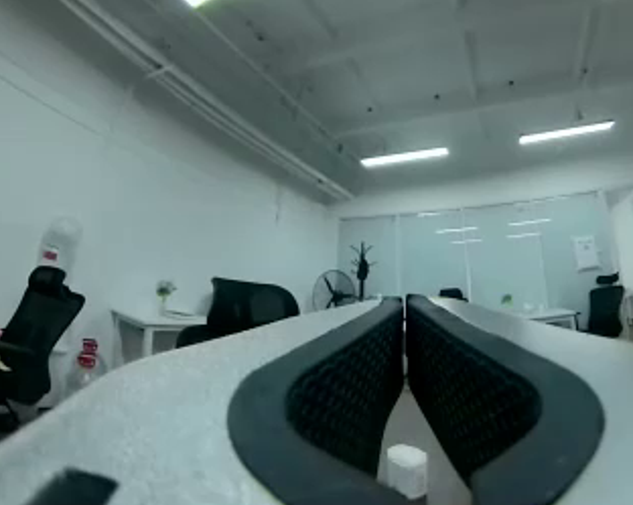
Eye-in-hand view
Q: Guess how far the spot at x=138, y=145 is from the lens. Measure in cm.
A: 266.1 cm.
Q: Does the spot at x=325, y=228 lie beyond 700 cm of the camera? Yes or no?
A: No.
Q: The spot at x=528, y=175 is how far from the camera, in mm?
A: 3747 mm.
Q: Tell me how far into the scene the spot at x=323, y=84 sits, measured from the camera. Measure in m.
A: 3.617 m.
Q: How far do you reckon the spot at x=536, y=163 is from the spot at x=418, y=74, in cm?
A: 234.7 cm.
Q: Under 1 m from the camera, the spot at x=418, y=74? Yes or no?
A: No.
